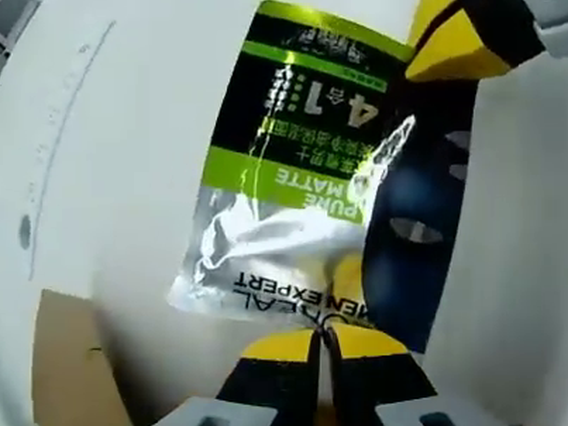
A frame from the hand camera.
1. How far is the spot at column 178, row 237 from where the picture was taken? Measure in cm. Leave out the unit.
16.8
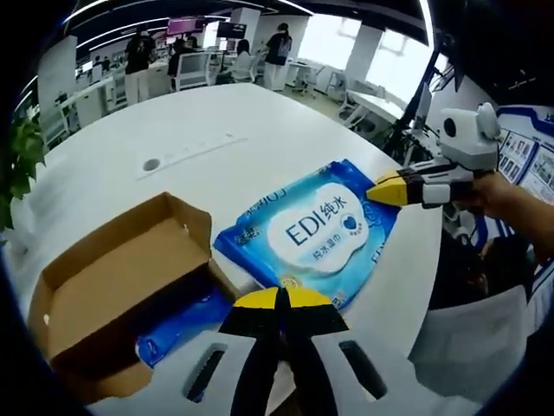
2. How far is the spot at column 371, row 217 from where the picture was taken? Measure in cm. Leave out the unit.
18.0
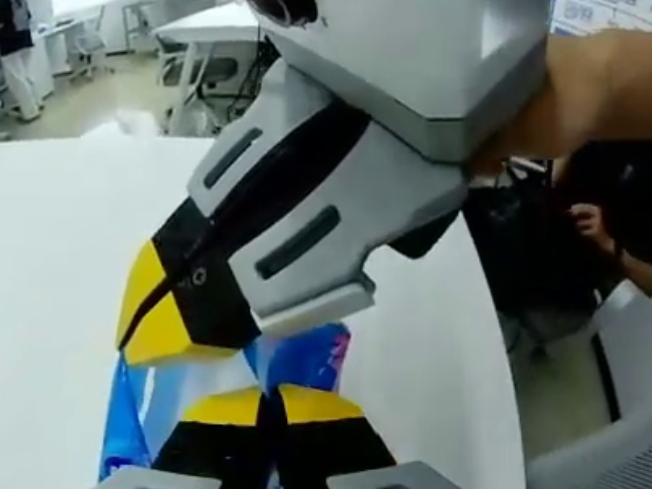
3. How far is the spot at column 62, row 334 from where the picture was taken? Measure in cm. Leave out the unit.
25.4
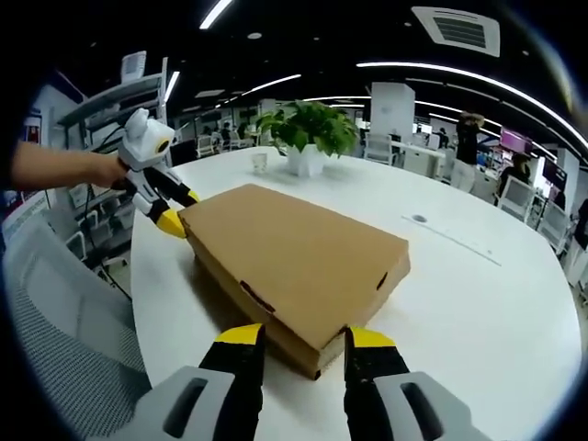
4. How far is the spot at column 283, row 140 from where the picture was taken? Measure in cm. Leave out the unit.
63.0
